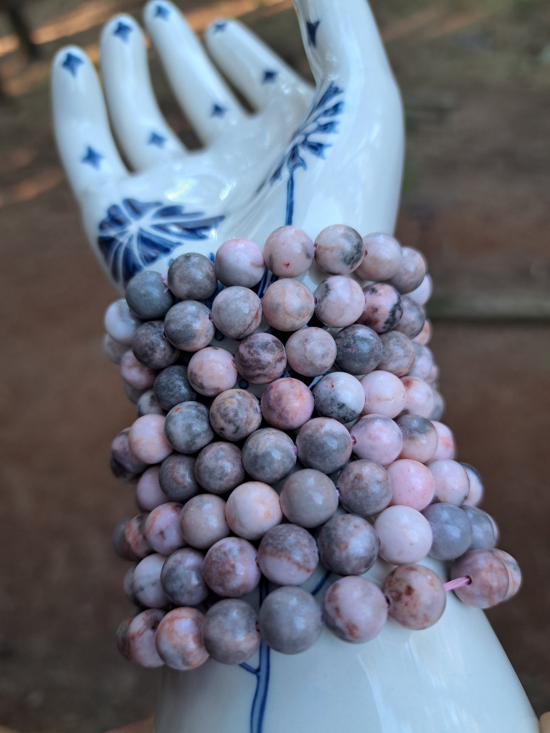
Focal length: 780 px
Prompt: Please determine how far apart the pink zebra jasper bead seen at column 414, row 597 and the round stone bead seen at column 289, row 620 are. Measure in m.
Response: 0.019

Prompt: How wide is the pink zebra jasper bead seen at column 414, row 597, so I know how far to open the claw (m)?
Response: 0.010

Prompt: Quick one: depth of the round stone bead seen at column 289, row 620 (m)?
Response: 0.114

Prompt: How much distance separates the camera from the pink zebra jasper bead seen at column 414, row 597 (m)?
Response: 0.118

